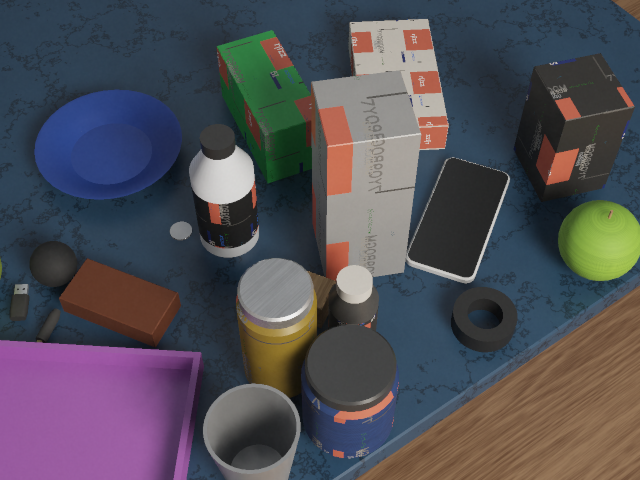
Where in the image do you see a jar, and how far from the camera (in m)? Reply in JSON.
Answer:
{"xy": [276, 322], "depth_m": 0.724}

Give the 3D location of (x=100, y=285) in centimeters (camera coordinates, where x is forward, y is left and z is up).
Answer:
(86.8, 19.9, -4.1)

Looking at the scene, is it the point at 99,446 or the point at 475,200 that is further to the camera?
the point at 475,200

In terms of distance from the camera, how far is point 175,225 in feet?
3.071

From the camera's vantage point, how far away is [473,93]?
41.10 inches

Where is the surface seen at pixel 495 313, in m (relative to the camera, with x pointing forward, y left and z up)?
(0.875, -0.161, -0.067)

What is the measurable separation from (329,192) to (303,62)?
1.079 ft

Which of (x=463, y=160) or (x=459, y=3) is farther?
(x=459, y=3)

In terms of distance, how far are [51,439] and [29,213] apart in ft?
0.819

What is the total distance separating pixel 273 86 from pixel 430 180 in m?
0.185

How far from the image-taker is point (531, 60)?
3.524ft

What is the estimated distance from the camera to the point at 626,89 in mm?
1047

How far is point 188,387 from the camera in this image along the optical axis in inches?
32.74

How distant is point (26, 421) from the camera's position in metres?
0.813

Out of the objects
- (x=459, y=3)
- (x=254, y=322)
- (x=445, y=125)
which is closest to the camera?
(x=254, y=322)

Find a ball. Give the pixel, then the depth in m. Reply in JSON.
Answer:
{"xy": [53, 263], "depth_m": 0.865}

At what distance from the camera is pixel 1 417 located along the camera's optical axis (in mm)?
815

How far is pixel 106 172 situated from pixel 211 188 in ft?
0.608

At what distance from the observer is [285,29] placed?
110.4cm
